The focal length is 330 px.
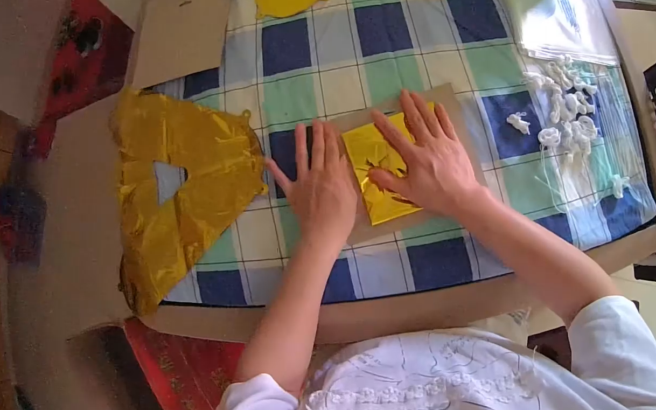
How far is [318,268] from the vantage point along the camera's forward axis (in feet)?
1.229

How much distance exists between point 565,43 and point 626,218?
292 millimetres

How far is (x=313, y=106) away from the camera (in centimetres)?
43.0

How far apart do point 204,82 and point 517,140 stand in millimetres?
462

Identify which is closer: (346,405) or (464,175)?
(346,405)

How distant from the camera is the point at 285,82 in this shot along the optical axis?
0.440 m

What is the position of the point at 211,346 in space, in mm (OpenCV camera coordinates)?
(-276, 331, 685)

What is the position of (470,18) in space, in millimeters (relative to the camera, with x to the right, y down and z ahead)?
(205, -274, 400)

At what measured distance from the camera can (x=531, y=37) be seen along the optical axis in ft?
1.223

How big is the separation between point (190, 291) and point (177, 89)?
31.0cm

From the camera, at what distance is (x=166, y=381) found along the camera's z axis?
1.686ft

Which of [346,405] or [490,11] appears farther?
[490,11]

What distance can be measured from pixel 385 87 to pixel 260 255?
0.907 ft

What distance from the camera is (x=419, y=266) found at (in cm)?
39.5

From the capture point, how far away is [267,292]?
0.428 metres

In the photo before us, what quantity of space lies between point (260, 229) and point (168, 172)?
0.180m

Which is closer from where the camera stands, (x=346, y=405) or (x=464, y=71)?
(x=346, y=405)

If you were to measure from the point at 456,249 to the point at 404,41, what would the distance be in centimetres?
29.6

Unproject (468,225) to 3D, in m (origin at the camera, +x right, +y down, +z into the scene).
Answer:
(0.158, 0.026, 0.354)

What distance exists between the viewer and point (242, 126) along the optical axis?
0.443 meters

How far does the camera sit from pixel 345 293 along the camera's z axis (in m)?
0.408
